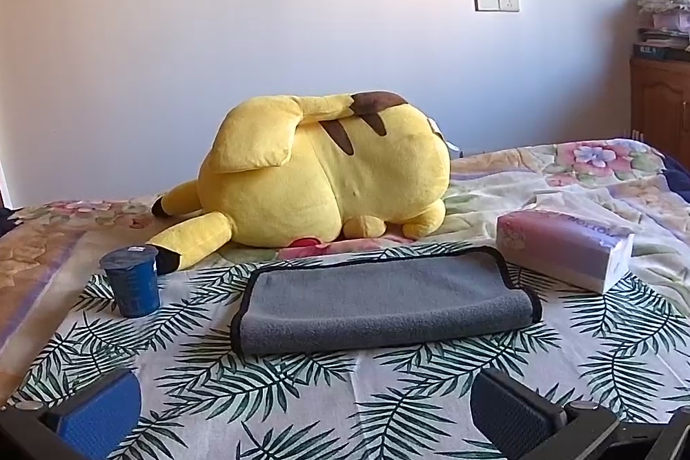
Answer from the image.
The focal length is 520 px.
1. Guess the length of the blue cup. (Unit: mm)
around 81 mm
2. What is the distance between the camera and the blue cup? (Unit: mm)
around 542 mm
3. how far away is the blue cup at <130, 266> from the grey towel at <386, 310>
(Unit: mm)
around 280 mm
4. From this vantage point, how far off is the grey towel? (Unit: mm)
around 512 mm
5. What's the camera depth reading for the big yellow plush toy? (Unit: mm)
around 733 mm
